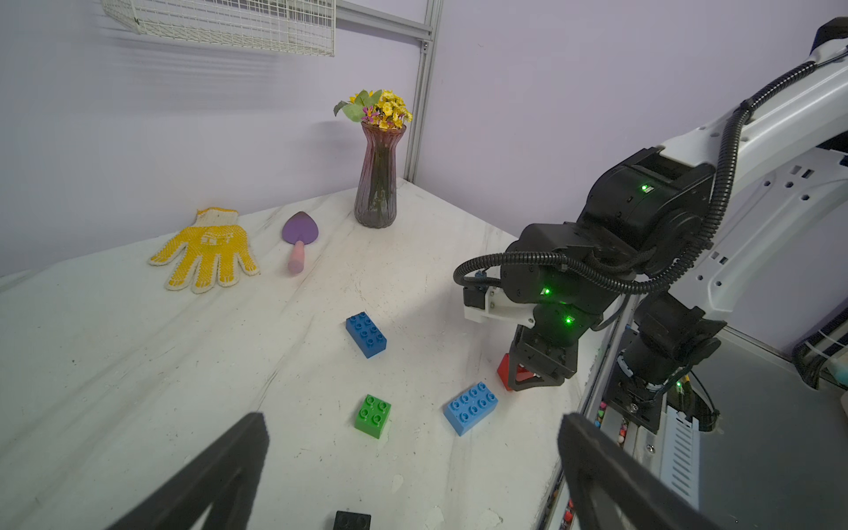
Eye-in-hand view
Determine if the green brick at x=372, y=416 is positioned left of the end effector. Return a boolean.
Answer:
true
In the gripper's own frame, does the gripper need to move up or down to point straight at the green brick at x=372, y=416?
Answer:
down
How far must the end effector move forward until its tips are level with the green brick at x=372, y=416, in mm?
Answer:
167 mm
